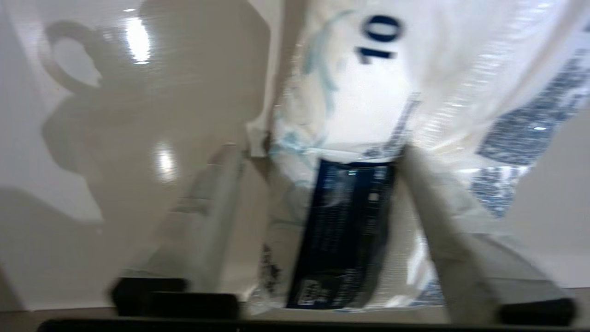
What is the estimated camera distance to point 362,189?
9.5 centimetres

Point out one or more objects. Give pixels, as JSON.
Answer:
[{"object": "pack", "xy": [368, 106]}]

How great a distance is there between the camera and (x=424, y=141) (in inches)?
3.88
